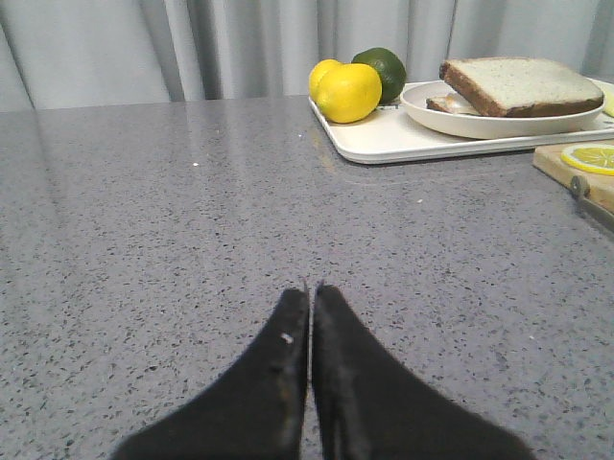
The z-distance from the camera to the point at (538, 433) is 16.7 centimetres.
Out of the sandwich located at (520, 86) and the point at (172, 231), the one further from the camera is the sandwich located at (520, 86).
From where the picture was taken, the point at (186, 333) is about 22.4 centimetres away.
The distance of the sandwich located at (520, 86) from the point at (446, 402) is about 45.0 centimetres.
